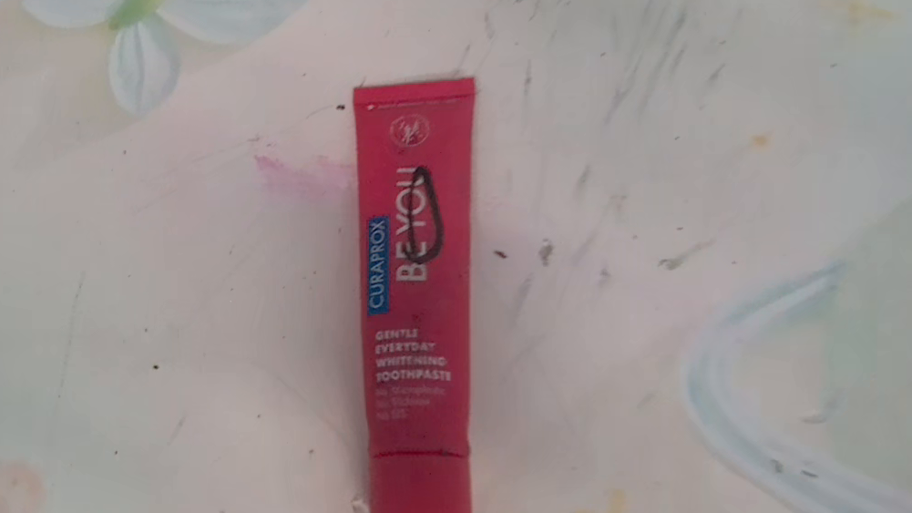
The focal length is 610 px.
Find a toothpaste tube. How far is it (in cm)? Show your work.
Position in the image: (415, 311)
Opposite edges: (362, 314), (470, 314)
Apparent span = 470 − 362 = 108 px
Physical span ≈ 3.5 cm
Distance from the camera = focal length × physical span ÷ apparent span = 610 × 3.5 ÷ 108 = 19.8 cm
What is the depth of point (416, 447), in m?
0.18
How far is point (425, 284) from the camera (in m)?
0.20
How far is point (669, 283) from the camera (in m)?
0.21
